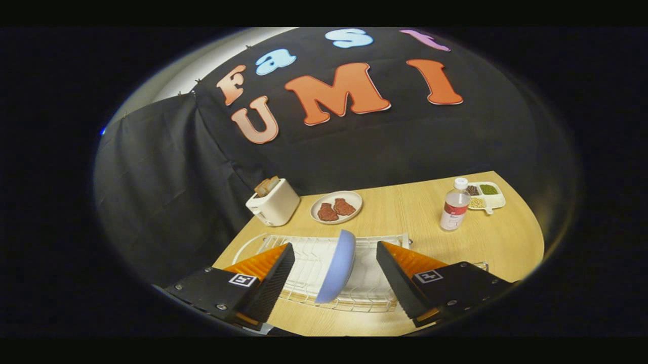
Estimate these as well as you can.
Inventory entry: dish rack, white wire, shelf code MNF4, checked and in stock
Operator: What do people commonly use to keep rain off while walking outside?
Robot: An umbrella
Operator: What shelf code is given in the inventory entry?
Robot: MNF4
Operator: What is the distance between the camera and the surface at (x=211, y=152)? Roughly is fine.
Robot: 81 cm
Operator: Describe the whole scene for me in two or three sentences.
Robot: A wooden table holds a white toaster with bread in it, a plate with two brown pieces of food, a bottle with a pink and white label, and a small divided tray. In front, two gripper fingers with orange inner parts sit on either side of a blue dish above a white wire rack. Behind the table hangs a black cloth with large colorful letters reading "Fast UMI".
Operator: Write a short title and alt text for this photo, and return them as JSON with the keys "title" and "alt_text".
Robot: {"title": "Gripper at a Breakfast Table", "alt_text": "Fisheye view of two gripper fingers around a blue dish above a wire rack, with a toaster, a plate of food and a bottle on a wooden table."}
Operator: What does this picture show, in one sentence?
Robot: It shows a wide-angle view of a gripper around a blue dish at a wire rack, on a table set with food and a toaster.
